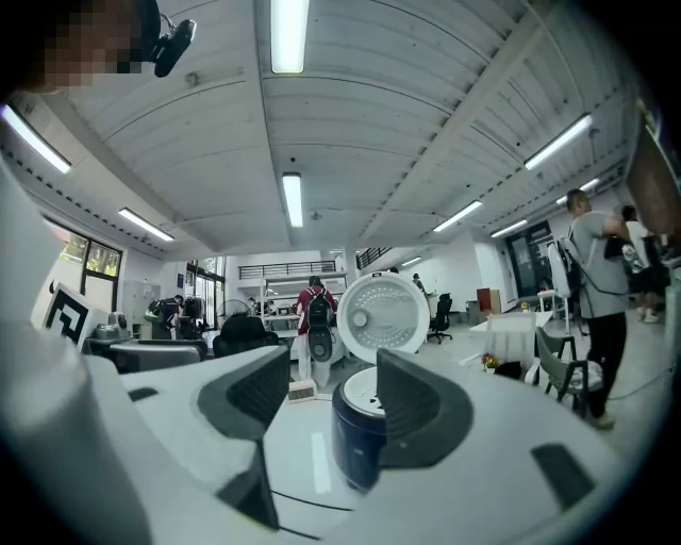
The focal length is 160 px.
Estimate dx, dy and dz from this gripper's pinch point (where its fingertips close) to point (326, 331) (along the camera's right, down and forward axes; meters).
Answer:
(-0.059, 0.729, 1.936)

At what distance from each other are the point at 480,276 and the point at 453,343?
2382 mm

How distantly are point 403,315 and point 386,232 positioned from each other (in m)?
4.04

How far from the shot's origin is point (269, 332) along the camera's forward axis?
1.20m

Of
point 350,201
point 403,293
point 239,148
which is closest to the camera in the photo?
point 403,293

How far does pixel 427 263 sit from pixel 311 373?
506.8 cm

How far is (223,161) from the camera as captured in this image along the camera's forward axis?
145.9cm

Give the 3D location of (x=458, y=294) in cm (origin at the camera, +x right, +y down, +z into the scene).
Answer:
(400.7, 69.6, 427.9)

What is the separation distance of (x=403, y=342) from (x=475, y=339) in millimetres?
3806

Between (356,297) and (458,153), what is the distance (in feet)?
8.66

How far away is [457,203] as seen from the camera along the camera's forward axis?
2781mm

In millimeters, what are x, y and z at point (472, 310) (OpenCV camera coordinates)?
(4052, 1087, 3653)

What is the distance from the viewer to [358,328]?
1.490 feet

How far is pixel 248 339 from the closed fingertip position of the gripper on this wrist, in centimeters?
126.9

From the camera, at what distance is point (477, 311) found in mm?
3539

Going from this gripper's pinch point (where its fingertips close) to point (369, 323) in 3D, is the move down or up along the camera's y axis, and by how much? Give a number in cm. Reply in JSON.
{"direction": "down", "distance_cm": 9.6}

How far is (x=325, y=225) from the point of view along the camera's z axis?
3.43 m

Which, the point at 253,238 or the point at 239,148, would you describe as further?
the point at 253,238

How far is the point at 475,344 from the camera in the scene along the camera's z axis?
7.723 ft

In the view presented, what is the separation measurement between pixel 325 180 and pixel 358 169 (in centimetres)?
48.7

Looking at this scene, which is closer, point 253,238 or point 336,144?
point 336,144

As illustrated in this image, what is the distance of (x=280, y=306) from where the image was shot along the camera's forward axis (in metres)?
3.43

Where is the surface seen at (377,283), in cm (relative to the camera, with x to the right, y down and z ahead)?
(13.8, 3.4, 47.1)

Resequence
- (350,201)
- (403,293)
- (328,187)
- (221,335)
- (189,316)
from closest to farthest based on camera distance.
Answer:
(403,293)
(221,335)
(328,187)
(350,201)
(189,316)

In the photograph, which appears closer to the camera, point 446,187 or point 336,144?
point 336,144

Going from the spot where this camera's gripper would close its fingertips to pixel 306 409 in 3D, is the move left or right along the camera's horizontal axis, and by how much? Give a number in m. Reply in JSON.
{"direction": "left", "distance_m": 0.086}

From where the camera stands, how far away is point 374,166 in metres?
1.92
